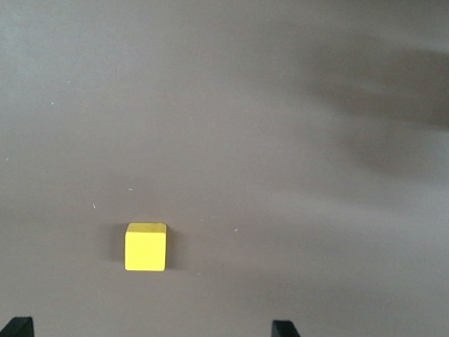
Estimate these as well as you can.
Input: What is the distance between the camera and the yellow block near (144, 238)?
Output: About 49.7 cm.
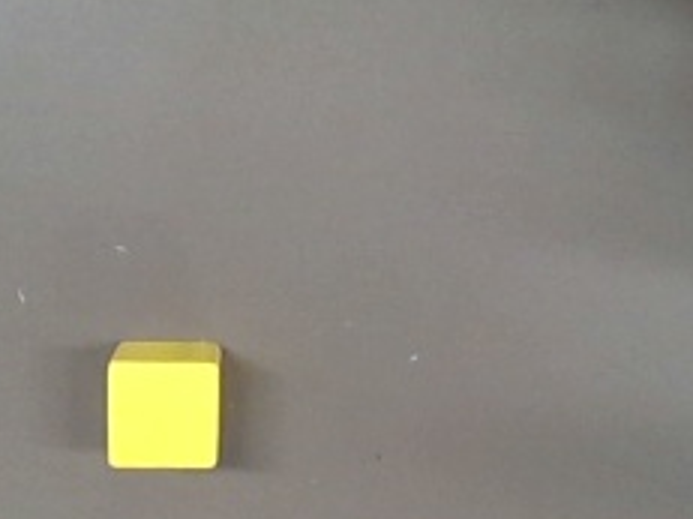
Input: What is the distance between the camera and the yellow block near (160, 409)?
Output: About 52.1 cm.
